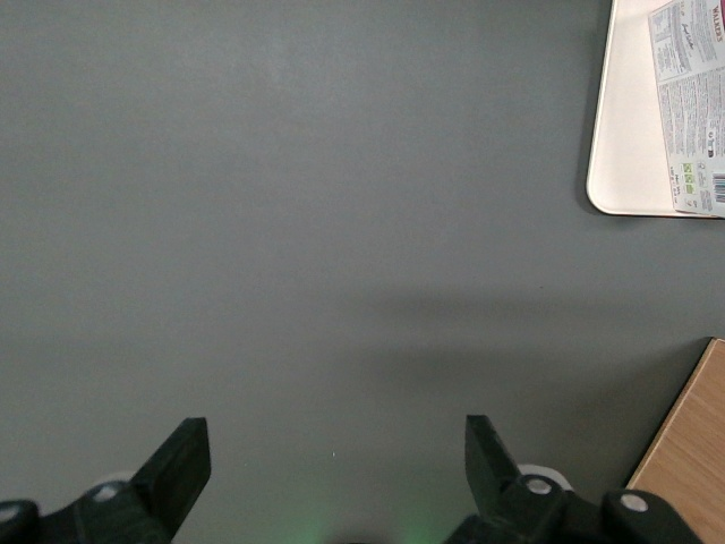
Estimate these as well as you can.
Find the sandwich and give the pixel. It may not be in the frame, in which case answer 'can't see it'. can't see it
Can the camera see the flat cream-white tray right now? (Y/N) Y.
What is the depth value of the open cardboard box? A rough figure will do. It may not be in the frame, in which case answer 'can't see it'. can't see it
